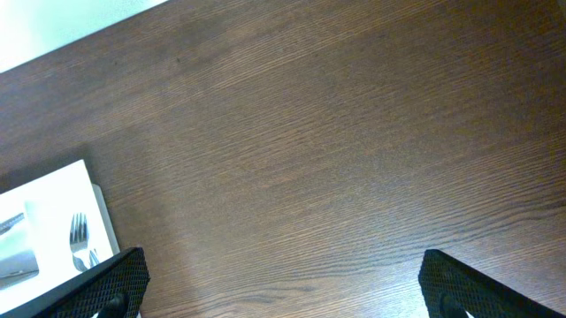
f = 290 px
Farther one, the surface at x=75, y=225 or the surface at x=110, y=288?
The surface at x=75, y=225
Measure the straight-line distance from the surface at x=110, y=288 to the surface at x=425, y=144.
Roughly 34.1 centimeters
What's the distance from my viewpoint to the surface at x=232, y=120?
Roughly 36.8 centimeters
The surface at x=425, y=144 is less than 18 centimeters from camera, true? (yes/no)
No
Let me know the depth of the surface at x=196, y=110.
Roughly 37.5 centimeters
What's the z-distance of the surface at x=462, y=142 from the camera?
Roughly 33.0 centimeters
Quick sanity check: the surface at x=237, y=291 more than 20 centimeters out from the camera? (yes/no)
Yes
